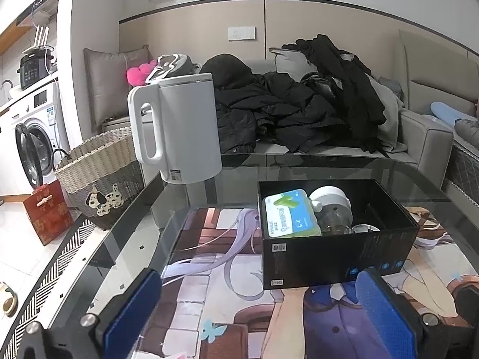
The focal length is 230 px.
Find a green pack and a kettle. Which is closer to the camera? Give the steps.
Green pack: at (289, 213), depth ≈ 23.3 cm
Kettle: at (181, 128), depth ≈ 41.4 cm
Depths: 23.3 < 41.4
Answer: green pack
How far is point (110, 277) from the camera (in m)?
0.250
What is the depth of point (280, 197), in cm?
26.2
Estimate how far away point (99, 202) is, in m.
0.890
